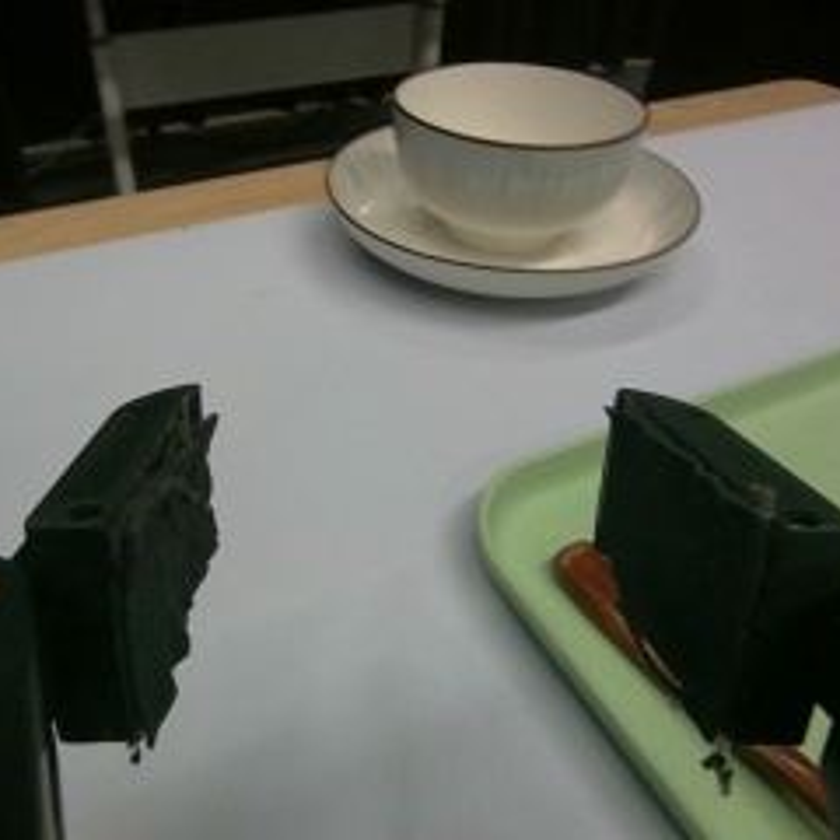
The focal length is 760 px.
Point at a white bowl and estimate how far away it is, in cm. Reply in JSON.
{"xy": [540, 166], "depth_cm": 31.0}
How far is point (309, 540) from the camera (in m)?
0.245
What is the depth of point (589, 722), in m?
0.199
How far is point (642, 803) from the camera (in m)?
0.183
